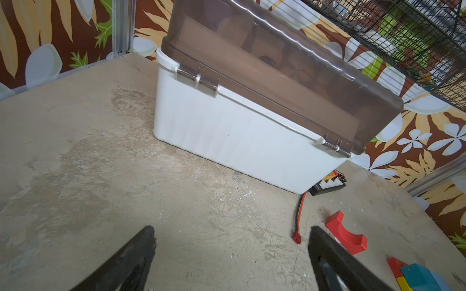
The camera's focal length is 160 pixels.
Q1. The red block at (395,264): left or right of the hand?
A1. right

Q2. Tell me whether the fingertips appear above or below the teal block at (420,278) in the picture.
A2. above

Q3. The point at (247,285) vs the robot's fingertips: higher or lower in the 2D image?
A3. lower

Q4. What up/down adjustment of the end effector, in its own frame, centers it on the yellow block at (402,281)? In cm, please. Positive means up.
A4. -25.5

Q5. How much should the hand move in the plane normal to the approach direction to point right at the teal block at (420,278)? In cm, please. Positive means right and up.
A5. (32.5, -23.0)

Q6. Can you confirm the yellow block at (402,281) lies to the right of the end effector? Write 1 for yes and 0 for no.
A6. 1

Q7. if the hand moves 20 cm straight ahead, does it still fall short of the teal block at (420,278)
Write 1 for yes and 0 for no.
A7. 0

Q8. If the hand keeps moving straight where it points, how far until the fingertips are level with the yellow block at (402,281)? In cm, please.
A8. 9.4

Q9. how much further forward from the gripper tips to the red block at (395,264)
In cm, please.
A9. 11.8

